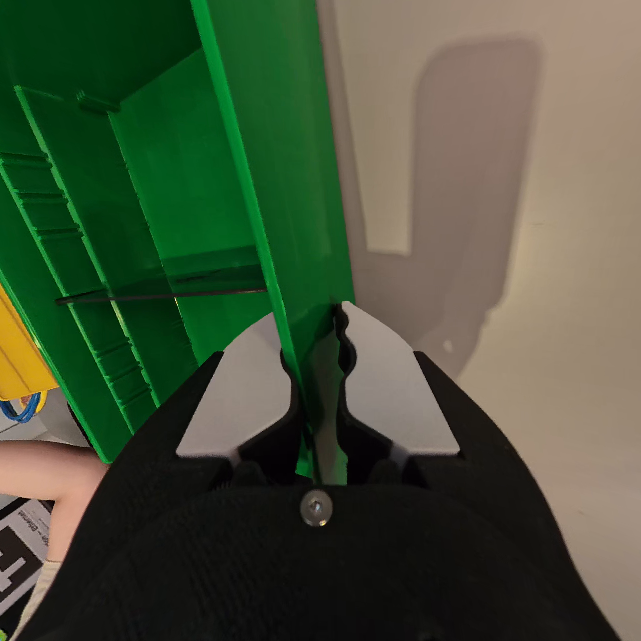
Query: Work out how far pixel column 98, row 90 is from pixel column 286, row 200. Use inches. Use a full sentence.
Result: Between pixel column 98, row 90 and pixel column 286, row 200, the distance is 7.6in.
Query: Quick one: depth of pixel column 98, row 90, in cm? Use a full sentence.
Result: From where the picture was taken, pixel column 98, row 90 is about 17.8cm away.
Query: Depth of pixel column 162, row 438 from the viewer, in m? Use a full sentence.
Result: The estimated depth of pixel column 162, row 438 from the camera is 0.067m.
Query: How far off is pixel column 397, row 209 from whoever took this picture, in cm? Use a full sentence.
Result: Looking through the camera, pixel column 397, row 209 is about 15.0cm away.
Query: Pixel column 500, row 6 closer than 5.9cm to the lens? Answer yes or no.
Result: no
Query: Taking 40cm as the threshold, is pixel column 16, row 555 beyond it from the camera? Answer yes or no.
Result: yes
